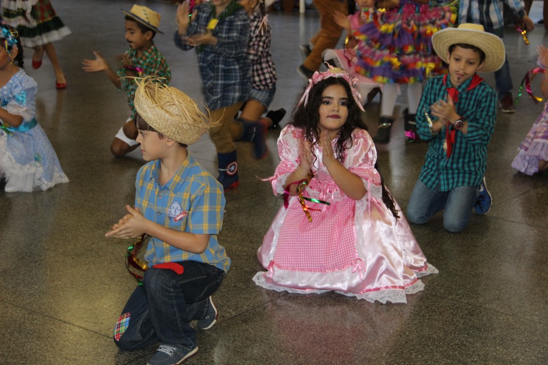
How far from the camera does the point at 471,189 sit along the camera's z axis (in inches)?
171

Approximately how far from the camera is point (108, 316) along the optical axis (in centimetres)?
331

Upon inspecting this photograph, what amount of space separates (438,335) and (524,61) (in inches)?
303

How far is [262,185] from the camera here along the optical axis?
523 centimetres

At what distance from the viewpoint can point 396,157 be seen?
5852 mm

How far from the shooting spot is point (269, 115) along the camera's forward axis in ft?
22.2

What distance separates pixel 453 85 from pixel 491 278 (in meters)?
1.29

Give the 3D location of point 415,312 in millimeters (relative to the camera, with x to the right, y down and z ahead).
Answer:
(668, 619, 3336)

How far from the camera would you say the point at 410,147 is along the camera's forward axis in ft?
20.1

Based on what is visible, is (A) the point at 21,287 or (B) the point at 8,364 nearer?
(B) the point at 8,364

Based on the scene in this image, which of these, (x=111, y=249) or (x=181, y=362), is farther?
(x=111, y=249)

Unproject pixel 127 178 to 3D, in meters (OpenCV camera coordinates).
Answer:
(-1.13, -0.03, 5.42)

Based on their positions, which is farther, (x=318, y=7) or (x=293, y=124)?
(x=318, y=7)

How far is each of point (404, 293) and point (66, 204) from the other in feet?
8.31

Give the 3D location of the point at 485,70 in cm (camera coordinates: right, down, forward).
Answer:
(132, -70, 441)

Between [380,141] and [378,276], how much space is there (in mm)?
2942

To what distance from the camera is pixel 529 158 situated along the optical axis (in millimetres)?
5258

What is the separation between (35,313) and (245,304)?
1.00m

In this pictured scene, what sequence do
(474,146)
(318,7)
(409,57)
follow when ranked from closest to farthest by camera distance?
1. (474,146)
2. (409,57)
3. (318,7)

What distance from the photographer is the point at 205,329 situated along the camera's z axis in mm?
3191

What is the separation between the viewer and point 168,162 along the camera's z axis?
2.91 metres

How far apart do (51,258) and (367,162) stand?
184 centimetres

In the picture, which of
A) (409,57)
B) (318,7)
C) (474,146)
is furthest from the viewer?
(318,7)
